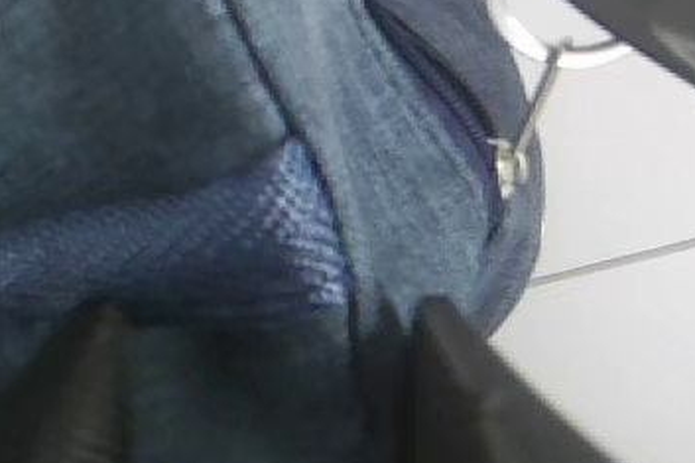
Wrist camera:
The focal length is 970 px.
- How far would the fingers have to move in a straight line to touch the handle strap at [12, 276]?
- 3.5 centimetres.
